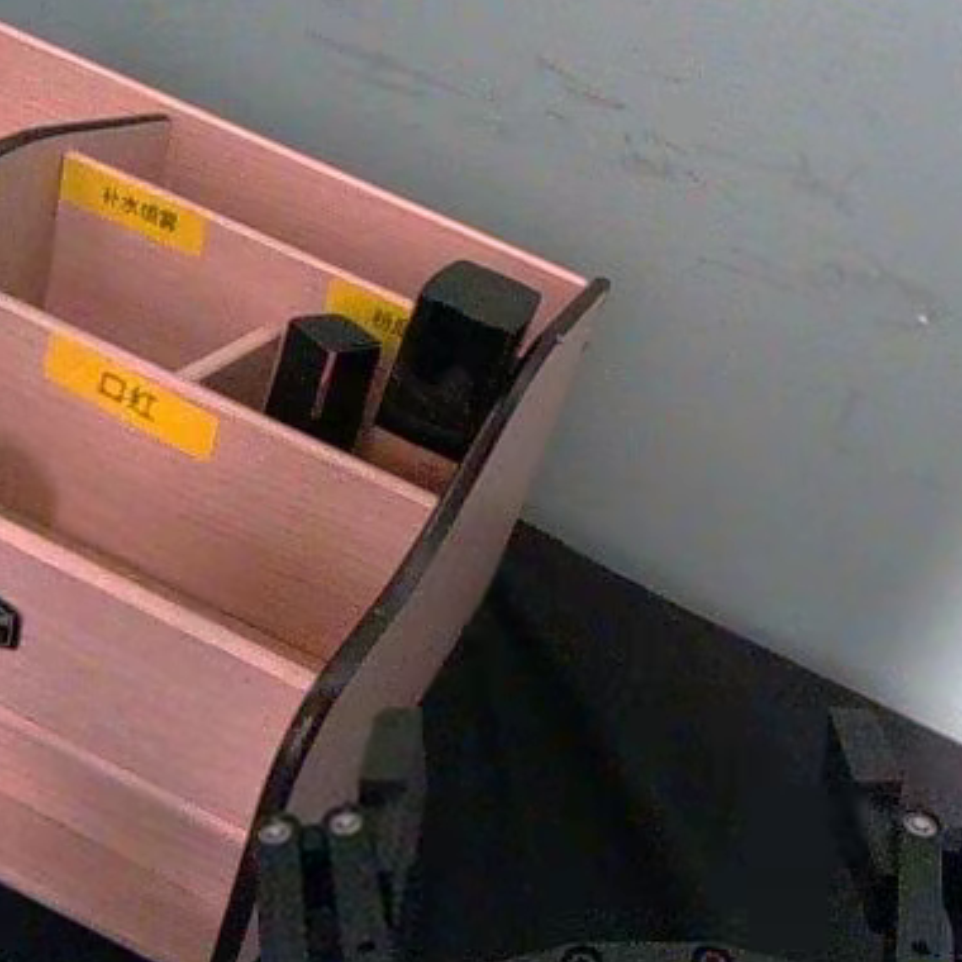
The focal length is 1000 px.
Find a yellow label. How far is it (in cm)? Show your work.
Location: (74, 365)
Edge pixels: (46, 351), (213, 442)
Apparent size = √((213 - 46)² + (442 - 351)²) = 190 px
Actual size ≈ 5.0 cm
Distance = focal length × actual size / apparent size = 1000 × 5.0 / 190 = 26.3 cm
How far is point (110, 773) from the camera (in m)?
0.220
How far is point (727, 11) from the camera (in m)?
0.361
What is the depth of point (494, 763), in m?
0.316
